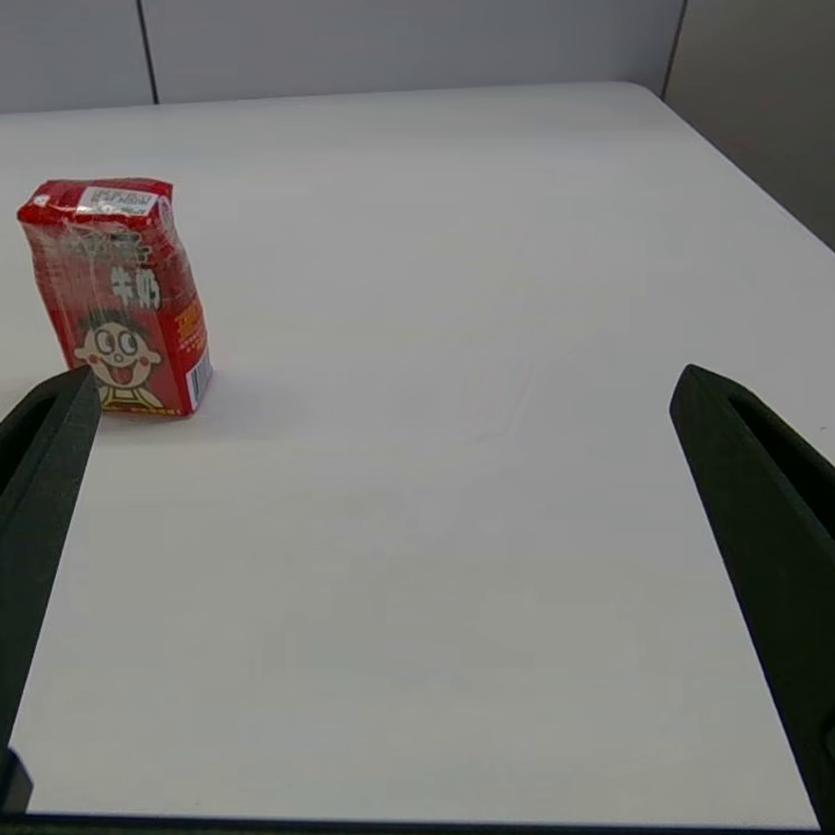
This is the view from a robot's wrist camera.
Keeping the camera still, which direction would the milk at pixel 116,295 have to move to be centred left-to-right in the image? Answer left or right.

right

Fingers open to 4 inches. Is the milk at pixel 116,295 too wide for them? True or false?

false

